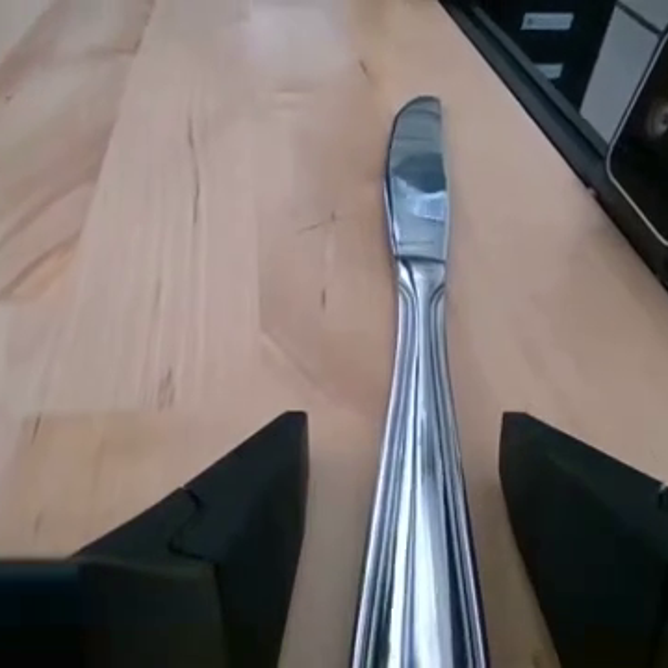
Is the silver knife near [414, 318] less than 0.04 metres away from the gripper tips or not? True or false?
True.
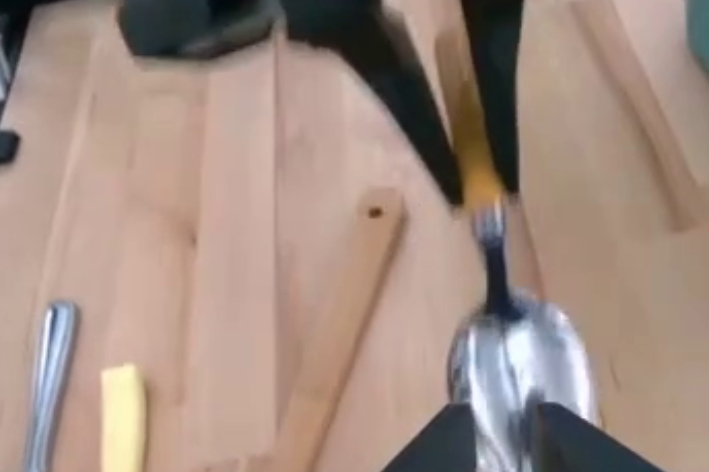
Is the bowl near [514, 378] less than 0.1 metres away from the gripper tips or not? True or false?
True.
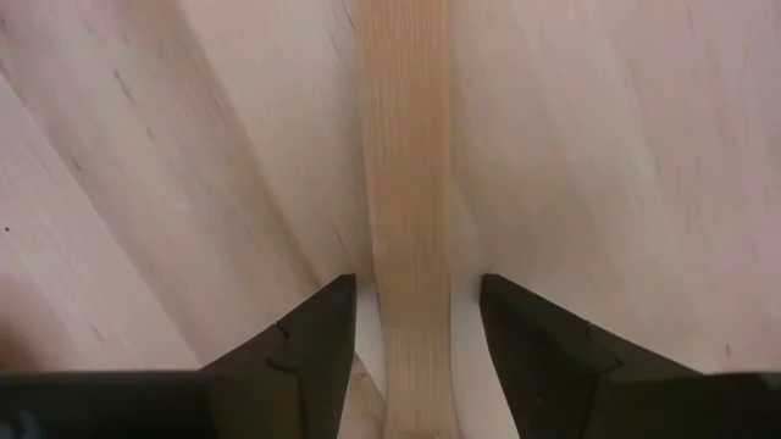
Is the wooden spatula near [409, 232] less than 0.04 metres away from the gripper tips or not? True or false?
True.
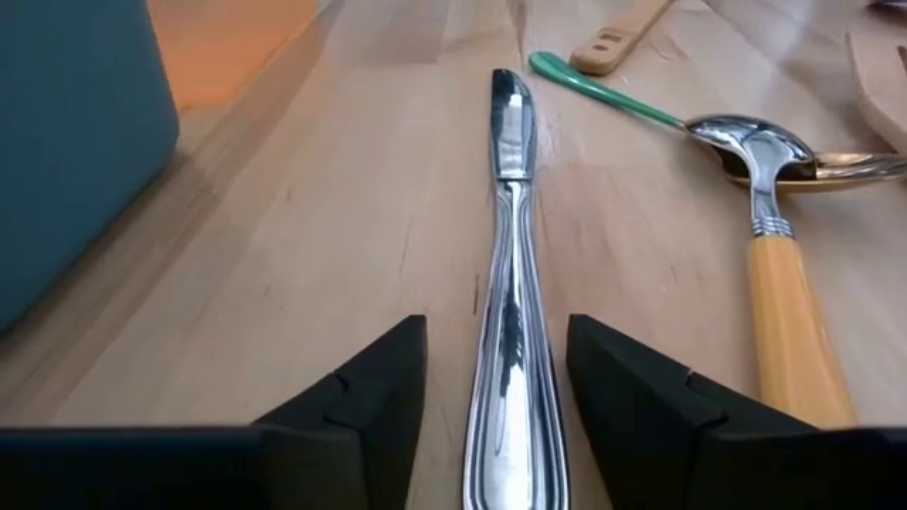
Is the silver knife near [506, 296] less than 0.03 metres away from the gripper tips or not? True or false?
True.
